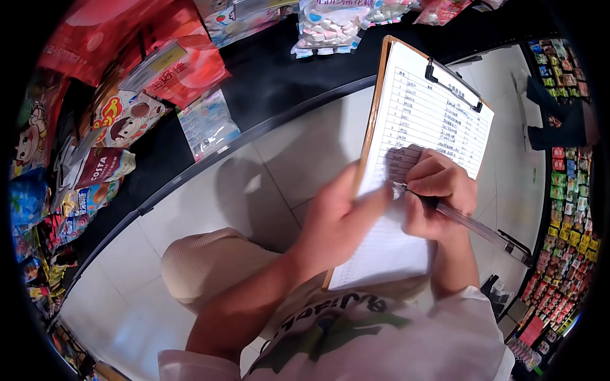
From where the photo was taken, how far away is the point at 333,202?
0.581 feet

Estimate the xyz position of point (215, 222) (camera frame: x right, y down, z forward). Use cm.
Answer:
(-32.0, 11.6, 61.7)

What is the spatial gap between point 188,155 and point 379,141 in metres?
0.49

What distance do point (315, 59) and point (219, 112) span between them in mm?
311

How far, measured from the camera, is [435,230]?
6.07 inches

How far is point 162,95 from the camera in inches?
9.21

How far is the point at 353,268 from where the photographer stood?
0.23 meters

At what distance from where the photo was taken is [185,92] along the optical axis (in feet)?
0.91

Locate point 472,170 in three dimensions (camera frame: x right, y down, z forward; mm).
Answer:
(245, -28, 213)

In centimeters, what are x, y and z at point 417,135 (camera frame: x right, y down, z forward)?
(11.5, -5.6, 17.5)

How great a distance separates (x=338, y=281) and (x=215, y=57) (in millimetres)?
390

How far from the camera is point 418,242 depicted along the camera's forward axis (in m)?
0.25

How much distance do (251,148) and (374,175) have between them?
19.69 inches

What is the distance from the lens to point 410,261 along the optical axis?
0.26 meters

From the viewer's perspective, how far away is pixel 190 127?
449 millimetres

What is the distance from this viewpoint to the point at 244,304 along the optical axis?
20.2 centimetres

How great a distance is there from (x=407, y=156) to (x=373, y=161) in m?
0.04
